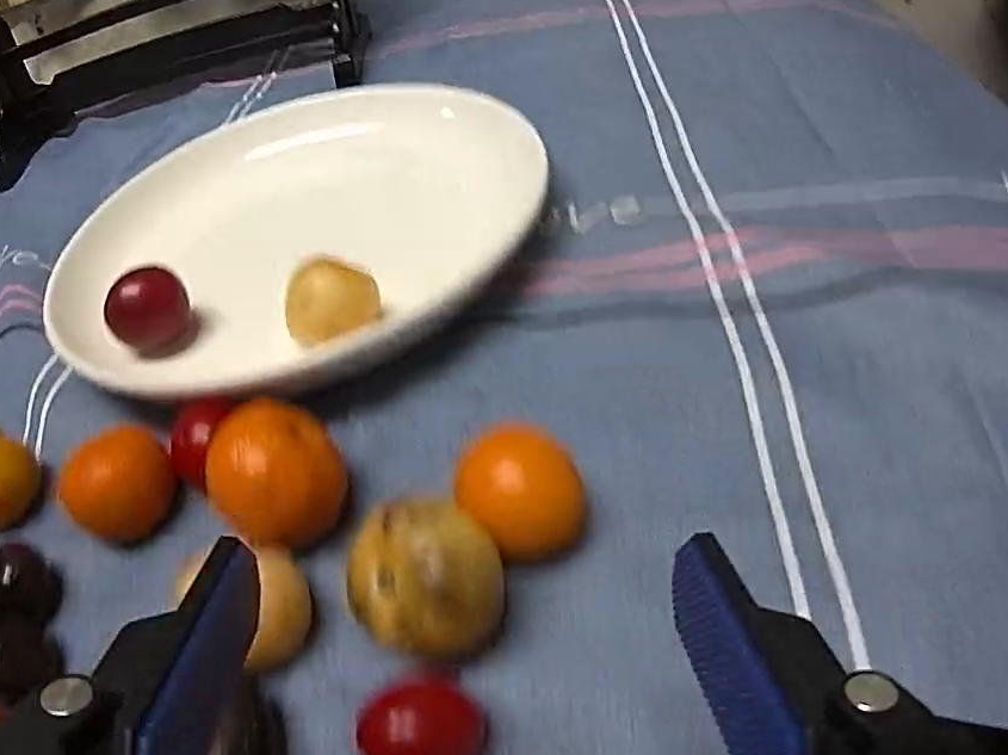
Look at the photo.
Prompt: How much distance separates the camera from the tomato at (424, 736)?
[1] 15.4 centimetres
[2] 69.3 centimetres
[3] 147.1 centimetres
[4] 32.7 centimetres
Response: [1] 15.4 centimetres

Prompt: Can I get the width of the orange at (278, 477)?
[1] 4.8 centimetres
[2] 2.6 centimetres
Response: [1] 4.8 centimetres

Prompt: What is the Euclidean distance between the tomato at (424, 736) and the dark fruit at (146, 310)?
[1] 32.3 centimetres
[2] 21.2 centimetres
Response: [2] 21.2 centimetres

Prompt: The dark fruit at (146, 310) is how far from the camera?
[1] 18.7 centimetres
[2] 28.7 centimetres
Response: [2] 28.7 centimetres

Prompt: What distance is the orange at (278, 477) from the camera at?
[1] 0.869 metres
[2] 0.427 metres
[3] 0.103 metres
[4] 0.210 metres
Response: [4] 0.210 metres

